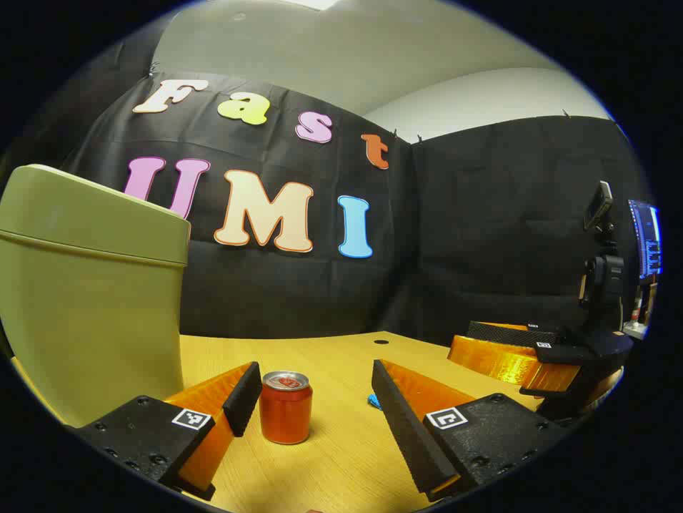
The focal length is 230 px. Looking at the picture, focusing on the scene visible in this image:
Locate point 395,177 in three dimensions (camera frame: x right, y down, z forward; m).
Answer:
(0.294, -0.472, 1.130)

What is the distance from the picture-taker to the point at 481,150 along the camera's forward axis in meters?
0.925

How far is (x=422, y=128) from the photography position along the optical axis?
130.1 cm

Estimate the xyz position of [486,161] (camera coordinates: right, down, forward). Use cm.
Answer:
(75.6, -54.6, 89.9)

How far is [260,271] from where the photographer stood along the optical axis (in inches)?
27.59

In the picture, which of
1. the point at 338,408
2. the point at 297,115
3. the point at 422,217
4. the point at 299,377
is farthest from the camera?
the point at 422,217

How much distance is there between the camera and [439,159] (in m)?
1.118

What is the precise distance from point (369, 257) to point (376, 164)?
21.79 inches

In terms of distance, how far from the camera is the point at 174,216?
0.153 m

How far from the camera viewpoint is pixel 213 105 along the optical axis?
628mm

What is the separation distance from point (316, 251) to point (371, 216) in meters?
0.340

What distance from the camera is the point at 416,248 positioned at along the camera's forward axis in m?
1.141

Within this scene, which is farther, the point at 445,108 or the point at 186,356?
the point at 445,108

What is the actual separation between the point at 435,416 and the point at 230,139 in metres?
0.931

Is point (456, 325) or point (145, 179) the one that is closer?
point (145, 179)

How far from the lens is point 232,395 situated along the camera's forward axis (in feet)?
0.277

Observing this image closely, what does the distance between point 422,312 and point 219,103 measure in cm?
140.8

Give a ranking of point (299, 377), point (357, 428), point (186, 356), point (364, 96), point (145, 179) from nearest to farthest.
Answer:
point (299, 377), point (357, 428), point (186, 356), point (145, 179), point (364, 96)

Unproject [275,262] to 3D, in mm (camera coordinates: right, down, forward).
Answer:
(-218, 21, 733)

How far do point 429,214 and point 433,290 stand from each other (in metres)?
0.445

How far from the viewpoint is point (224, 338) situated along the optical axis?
61.8cm

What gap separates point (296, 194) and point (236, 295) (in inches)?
18.06

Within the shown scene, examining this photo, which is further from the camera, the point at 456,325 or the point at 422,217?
the point at 422,217
